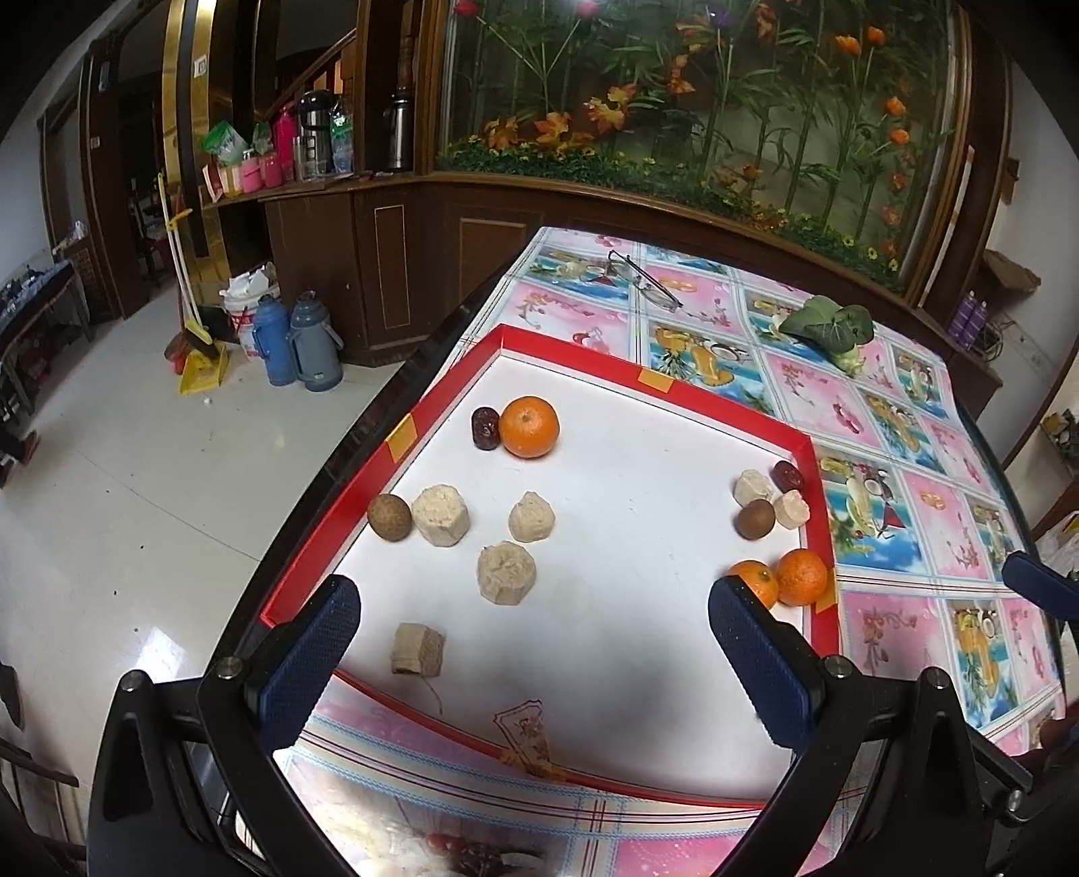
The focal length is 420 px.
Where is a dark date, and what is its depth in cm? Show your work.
Location: (484, 428)
Edges: (484, 407), (486, 450)
Size in pixels = sqrt((486 - 484)^2 + (450 - 407)^2) = 43 px
Real size: about 2.5 cm
Distance from the camera = focal length * real size / size in pixels = 420 * 2.5 / 43 = 24.4 cm
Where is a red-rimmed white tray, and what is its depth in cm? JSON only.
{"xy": [820, 540], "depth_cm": 20.6}
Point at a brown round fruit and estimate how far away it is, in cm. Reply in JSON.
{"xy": [390, 517], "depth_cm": 18.2}
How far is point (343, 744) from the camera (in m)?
0.129
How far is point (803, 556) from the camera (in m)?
0.184
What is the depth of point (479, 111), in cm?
95.7
